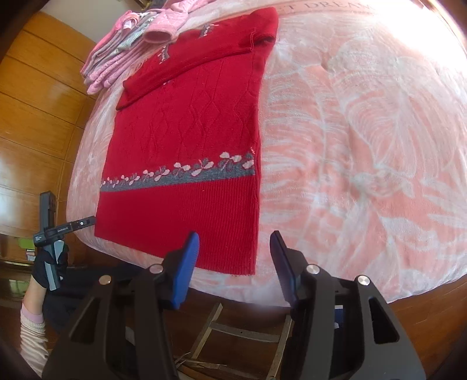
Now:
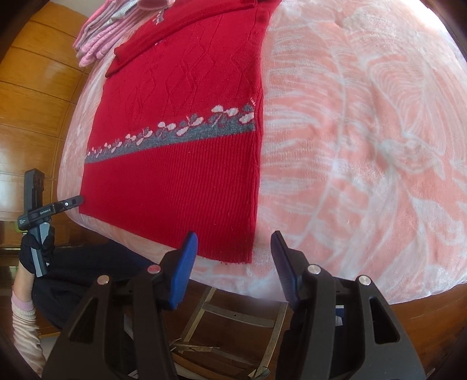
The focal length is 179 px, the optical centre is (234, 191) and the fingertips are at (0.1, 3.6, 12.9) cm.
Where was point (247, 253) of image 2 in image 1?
[252, 267]
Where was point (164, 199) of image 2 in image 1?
[182, 228]
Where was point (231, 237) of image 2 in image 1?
[239, 255]
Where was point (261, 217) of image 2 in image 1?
[261, 240]
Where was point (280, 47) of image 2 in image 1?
[274, 97]
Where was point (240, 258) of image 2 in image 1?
[247, 271]
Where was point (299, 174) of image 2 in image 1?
[289, 207]
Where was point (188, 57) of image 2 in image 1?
[197, 103]
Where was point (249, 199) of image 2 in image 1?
[252, 227]
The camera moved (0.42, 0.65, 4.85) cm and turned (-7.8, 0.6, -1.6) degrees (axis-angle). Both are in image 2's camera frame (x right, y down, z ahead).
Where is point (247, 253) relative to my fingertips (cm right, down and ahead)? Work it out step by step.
In image 1: (252, 267)
Lens distortion: too large to triangulate
Estimated depth ≈ 13.4 cm
Right of the camera ≈ 1.1 cm
Down from the camera ≈ 4.9 cm
Offset = (right, down, depth) − fingertips = (1.1, 4.9, 13.4) − (0.1, 3.6, 12.9) = (1.0, 1.3, 0.5) cm
Between the fingers? maybe
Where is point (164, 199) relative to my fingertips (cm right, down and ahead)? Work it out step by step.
In image 1: (182, 228)
Lens distortion: too large to triangulate
Estimated depth ≈ 17.8 cm
Right of the camera ≈ -7.4 cm
Down from the camera ≈ 0.8 cm
Offset = (right, down, depth) − fingertips = (-7.4, 0.8, 17.8) − (0.1, 3.6, 12.9) = (-7.5, -2.8, 4.9) cm
Between the fingers? no
